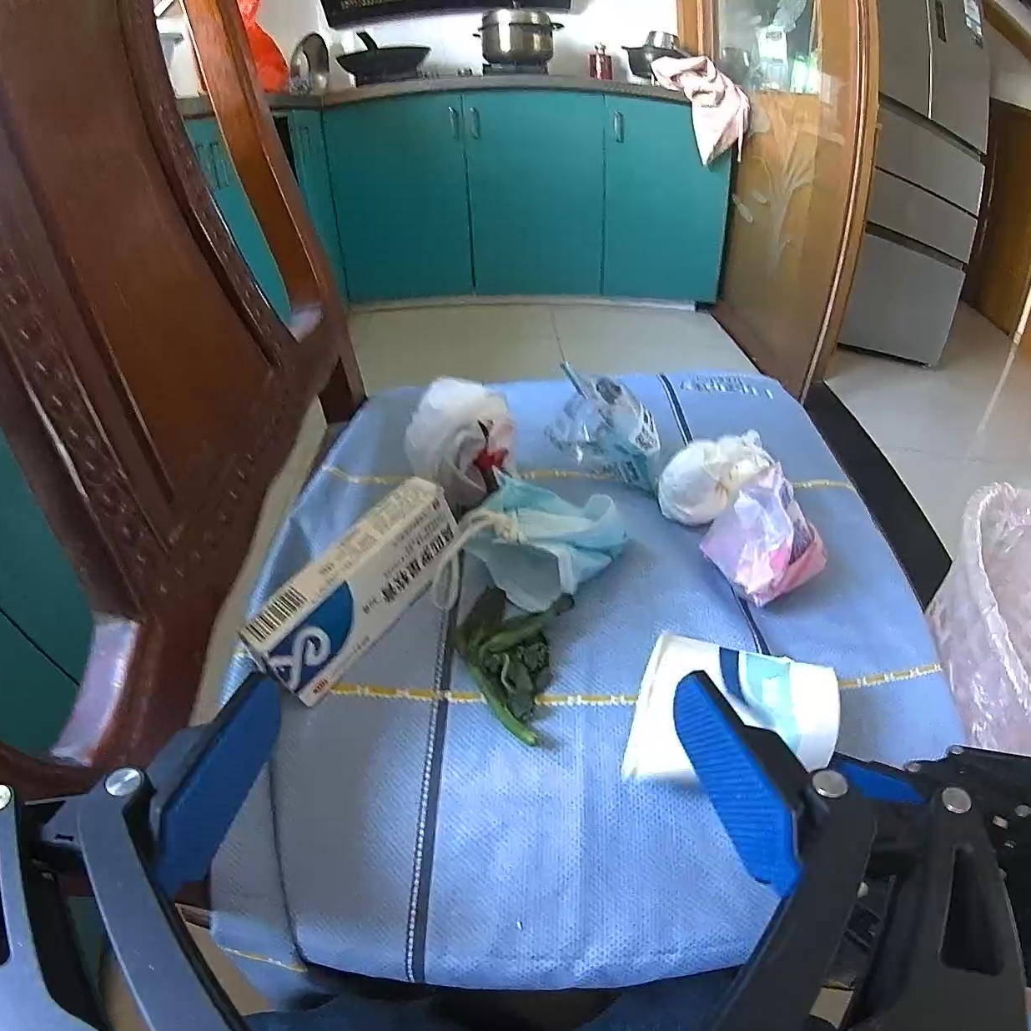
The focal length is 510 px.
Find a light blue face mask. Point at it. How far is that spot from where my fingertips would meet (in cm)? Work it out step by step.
Where the fingertips would meet: pixel (472, 670), depth ≈ 13.1 cm
Light blue face mask: pixel (544, 544), depth ≈ 23.7 cm
Forward = object depth - fingertip depth = 23.7 - 13.1 = 10.6 cm
Right of the fingertips ≈ 3.3 cm
Down from the fingertips ≈ -3.1 cm
Straight-line distance = sqrt(forward^2 + right^2 + down^2) = sqrt(10.6^2 + 3.3^2 + (-3.1)^2) = 11.5 cm
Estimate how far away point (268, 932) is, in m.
0.153
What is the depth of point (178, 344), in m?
0.190
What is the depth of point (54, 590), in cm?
43.5
